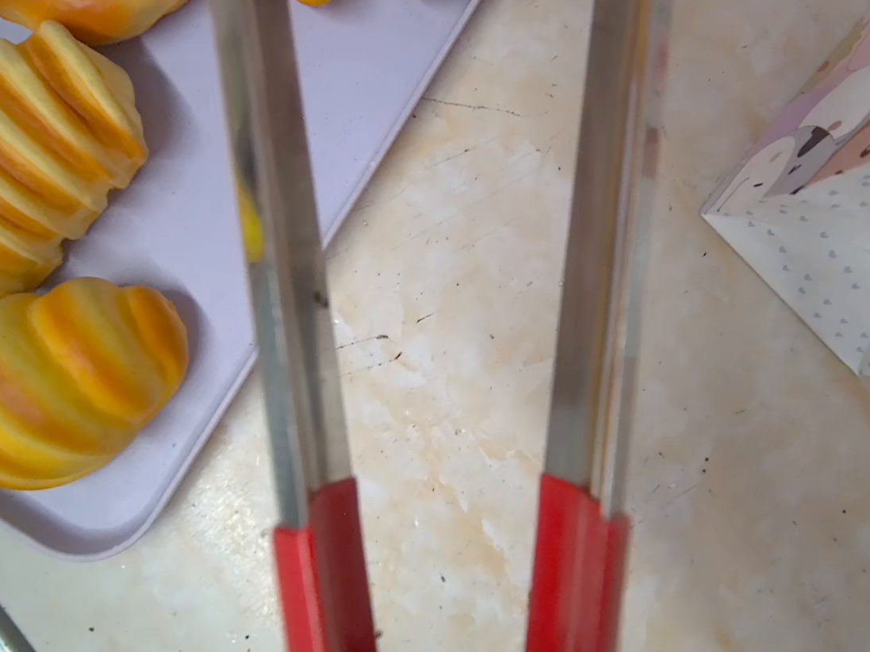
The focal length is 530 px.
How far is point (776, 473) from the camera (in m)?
0.260
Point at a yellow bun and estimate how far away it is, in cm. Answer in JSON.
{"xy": [70, 361], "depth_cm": 19.3}
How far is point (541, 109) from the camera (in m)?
0.252
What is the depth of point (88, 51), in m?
0.206
